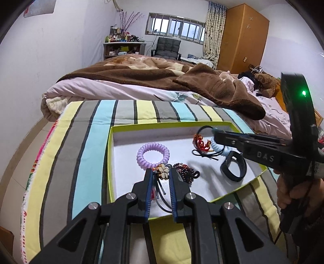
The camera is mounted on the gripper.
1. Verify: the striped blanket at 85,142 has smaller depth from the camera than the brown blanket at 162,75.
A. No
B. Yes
B
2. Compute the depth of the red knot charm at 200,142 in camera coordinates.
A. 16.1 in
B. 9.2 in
B
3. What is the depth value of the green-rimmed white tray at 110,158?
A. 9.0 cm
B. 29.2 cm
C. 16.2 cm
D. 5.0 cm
C
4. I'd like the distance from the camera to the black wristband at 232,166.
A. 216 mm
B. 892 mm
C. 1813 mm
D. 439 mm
A
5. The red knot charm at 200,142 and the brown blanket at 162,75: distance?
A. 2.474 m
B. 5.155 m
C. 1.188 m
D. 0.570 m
D
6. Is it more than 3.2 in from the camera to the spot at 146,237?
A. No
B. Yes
B
